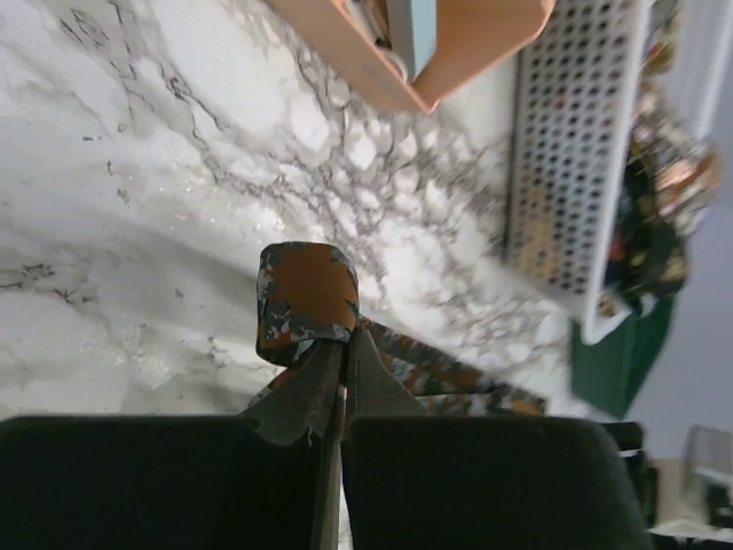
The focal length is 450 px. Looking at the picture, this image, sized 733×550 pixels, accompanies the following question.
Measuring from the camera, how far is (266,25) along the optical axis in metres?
0.218

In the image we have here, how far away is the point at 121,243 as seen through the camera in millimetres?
199

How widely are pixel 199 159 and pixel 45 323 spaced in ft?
0.320

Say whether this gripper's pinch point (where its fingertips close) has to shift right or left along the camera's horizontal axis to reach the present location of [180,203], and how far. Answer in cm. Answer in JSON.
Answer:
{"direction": "left", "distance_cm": 8.4}

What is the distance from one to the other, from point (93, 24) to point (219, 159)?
71 mm

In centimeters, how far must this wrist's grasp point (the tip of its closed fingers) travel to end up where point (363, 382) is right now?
5.3

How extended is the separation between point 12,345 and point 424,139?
26.6cm

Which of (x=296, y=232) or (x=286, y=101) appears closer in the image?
(x=286, y=101)

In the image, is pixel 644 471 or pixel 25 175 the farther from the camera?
pixel 644 471

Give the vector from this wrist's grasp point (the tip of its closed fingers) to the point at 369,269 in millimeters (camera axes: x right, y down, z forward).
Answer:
(6, -26, 170)

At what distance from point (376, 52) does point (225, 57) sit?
0.072 m

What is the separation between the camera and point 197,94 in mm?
204

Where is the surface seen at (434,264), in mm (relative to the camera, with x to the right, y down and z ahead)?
(53, -14, 373)

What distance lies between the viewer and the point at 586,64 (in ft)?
1.054

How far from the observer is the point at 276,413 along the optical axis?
0.080 m

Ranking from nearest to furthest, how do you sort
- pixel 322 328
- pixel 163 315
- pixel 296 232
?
pixel 322 328 → pixel 163 315 → pixel 296 232

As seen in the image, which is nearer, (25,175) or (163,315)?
(25,175)

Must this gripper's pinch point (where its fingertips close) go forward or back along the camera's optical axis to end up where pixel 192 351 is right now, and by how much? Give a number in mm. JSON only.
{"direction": "forward", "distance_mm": 89}

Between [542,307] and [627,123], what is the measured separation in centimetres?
30.0

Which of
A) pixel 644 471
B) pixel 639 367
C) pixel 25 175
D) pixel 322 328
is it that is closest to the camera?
pixel 322 328

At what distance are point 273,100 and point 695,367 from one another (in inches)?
35.66

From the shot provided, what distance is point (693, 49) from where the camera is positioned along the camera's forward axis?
0.455 m

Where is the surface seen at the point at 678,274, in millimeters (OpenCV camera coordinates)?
(248, -5, 357)

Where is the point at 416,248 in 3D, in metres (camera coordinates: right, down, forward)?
(0.036, -0.025, 0.351)

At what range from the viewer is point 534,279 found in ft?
1.377

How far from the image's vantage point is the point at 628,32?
289mm

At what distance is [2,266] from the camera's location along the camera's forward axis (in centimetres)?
17.1
